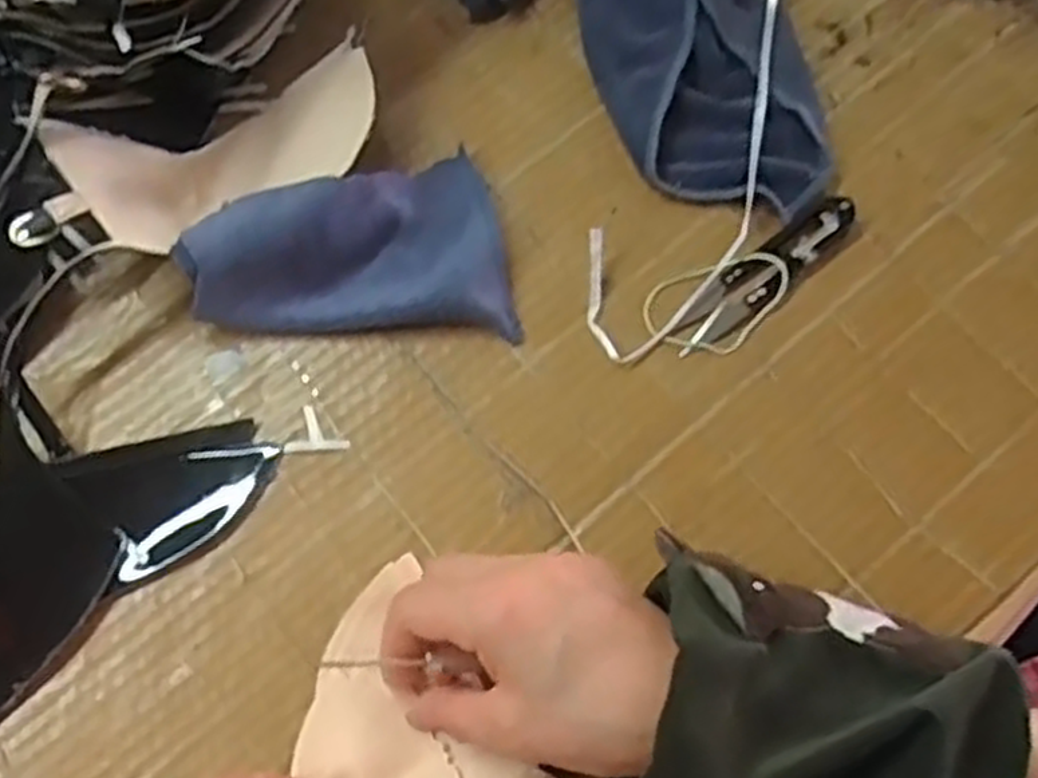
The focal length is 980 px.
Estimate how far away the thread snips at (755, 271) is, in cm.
44.6
